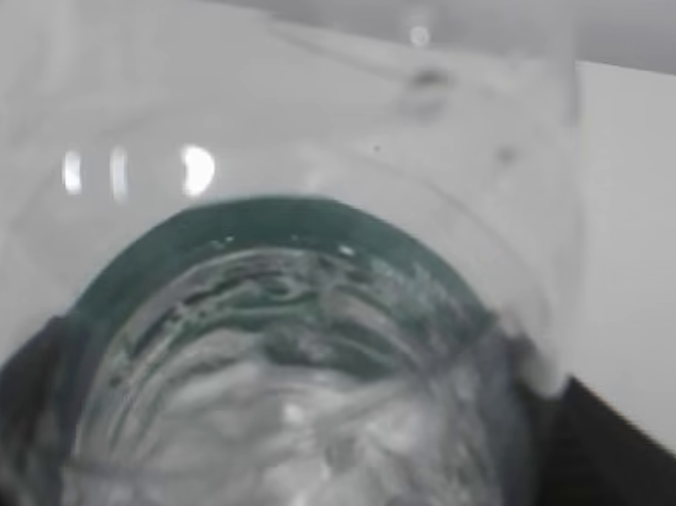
- Does the camera see pixel 632,407 from a shorter distance than pixel 607,29?
- yep
- How far away from the viewer does pixel 611,252 sit? Answer in a sentence.
- The distance between the lens and pixel 611,252 is 24.7 centimeters.
- Which would the camera see as farther away: pixel 646,87 or pixel 614,384? Answer in a sentence.
- Between pixel 646,87 and pixel 614,384, the more distant from the lens is pixel 646,87.
- What is the depth value of pixel 639,393? Answer in a sentence.
- From the viewpoint of this photo, pixel 639,393 is 20.8 centimeters away.
- Distance from pixel 632,407 to pixel 611,252? Answer in a sentence.
- The segment joining pixel 611,252 and pixel 632,407 has a length of 5.6 centimeters.
- Find the real distance, not the image one, between pixel 639,393 and pixel 614,384. Answer in a sentence.
- The distance separating pixel 639,393 and pixel 614,384 is roughly 0.5 centimeters.
